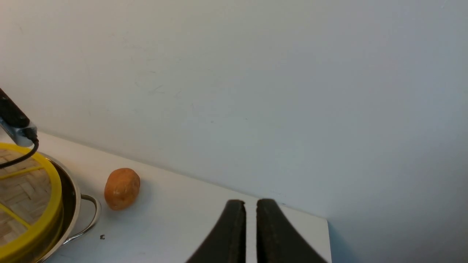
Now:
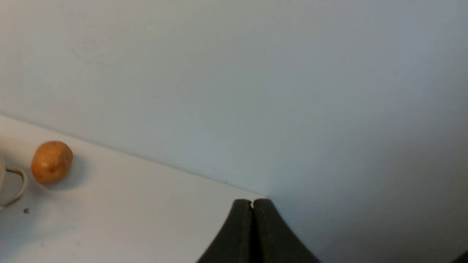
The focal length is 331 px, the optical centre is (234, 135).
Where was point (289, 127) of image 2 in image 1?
[349, 152]
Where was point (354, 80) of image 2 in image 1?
[421, 105]
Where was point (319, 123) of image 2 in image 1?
[382, 149]
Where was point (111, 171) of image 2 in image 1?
[174, 196]
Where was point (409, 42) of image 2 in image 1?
out of view
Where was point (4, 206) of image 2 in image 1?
[83, 232]
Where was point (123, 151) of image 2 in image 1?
[184, 175]
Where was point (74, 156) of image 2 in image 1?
[142, 182]
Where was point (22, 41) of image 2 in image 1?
[95, 79]
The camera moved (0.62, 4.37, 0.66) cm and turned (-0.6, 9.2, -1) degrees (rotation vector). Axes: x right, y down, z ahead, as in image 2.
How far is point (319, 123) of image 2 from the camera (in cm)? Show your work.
In image 1: (382, 149)
Lens distortion: small
Without the rotation = (382, 149) rotated by (0.6, -9.2, 1) degrees = (322, 147)
Shift in y = 147 - 123 = 24 px
Pixels from centre = 147 - 135 = 12 px
Depth = (focal length * move down - pixels from centre * move ahead) / shift = (331 * 4.37 - 12 * 0.66) / 24 = (1446.47 - 7.92) / 24 = 1438.55 / 24 = 59.9 cm
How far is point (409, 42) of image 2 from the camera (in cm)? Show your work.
In image 1: out of view, so can't triangulate
Depth: about 50.6 cm
